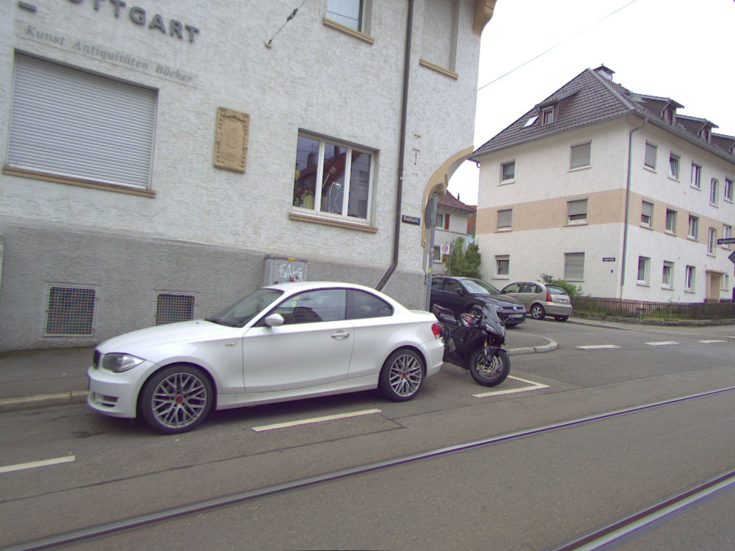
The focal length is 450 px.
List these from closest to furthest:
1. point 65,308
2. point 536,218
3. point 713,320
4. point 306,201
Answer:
point 65,308
point 306,201
point 713,320
point 536,218

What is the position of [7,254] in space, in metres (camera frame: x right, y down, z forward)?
(-5.30, -0.30, 6.37)

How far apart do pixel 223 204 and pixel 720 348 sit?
39.8 ft

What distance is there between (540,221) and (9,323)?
2565cm

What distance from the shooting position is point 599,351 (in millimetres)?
9905

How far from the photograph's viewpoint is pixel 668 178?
1024 inches

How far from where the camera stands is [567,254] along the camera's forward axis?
2537cm

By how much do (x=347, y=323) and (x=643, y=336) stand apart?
1109 centimetres

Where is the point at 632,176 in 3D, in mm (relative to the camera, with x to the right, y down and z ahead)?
(13468, -4879, 23939)

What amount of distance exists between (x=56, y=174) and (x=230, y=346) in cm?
467

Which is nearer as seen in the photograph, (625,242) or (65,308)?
(65,308)

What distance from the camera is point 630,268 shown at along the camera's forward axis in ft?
78.5

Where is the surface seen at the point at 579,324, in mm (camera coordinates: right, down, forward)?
(7043, 1568, 15531)

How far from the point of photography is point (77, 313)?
7.08 m

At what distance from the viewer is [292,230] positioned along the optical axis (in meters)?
9.03

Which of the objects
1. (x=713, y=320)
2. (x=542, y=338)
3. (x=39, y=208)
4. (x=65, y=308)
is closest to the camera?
(x=39, y=208)

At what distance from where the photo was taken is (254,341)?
456 centimetres

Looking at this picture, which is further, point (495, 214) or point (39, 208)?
point (495, 214)

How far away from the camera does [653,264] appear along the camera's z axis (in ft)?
83.1

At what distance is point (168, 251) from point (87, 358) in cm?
215

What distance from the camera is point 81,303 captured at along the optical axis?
7.19 m

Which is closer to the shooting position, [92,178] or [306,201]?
[92,178]

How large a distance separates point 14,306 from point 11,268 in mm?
543
